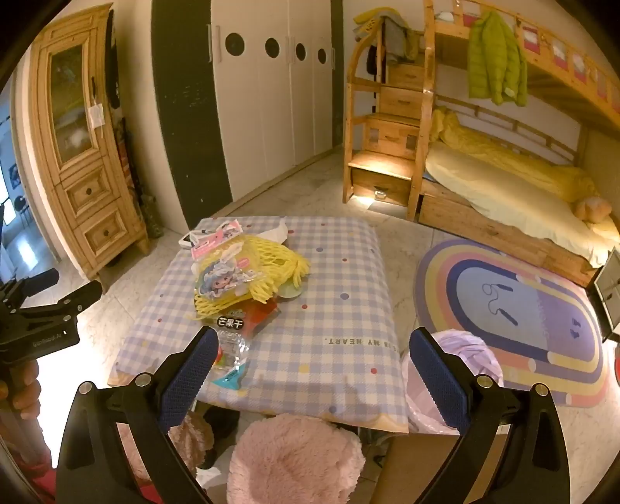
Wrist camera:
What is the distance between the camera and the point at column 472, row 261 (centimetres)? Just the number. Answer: 107.6
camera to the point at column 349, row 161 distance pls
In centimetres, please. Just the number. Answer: 136.5
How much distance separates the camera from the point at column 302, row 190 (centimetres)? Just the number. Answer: 171.2
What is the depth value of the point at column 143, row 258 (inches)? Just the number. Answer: 46.0
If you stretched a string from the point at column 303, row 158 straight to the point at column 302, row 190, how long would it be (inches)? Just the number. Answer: 20.6
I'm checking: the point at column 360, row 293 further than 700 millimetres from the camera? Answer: No
